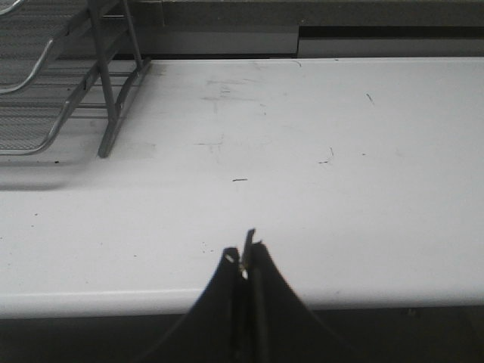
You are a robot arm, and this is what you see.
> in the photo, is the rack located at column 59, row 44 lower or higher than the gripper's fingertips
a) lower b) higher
b) higher
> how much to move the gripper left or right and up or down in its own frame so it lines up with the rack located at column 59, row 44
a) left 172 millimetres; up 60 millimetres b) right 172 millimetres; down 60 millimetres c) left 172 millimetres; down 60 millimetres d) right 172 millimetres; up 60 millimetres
a) left 172 millimetres; up 60 millimetres
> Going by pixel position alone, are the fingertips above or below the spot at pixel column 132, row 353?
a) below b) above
b) above
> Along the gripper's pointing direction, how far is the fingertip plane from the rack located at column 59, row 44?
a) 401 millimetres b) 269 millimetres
b) 269 millimetres
